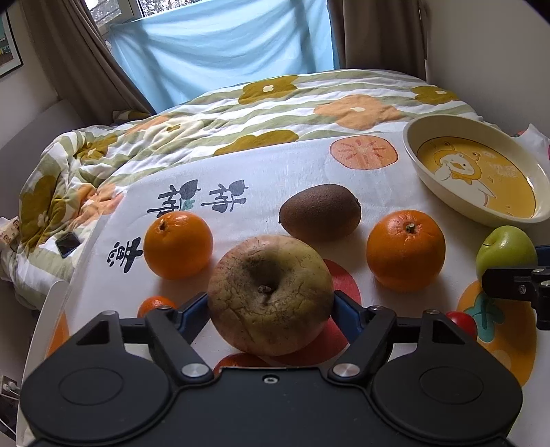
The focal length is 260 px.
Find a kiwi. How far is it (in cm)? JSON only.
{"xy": [320, 212], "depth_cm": 19.4}
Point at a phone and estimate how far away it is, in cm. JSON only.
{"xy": [68, 243], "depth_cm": 63.4}
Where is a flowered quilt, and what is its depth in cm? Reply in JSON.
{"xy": [241, 113], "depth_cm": 90.9}
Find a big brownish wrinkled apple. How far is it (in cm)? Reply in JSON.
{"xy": [270, 294], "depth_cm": 13.1}
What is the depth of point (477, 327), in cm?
13.1
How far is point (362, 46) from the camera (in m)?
1.039
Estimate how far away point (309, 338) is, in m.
0.128
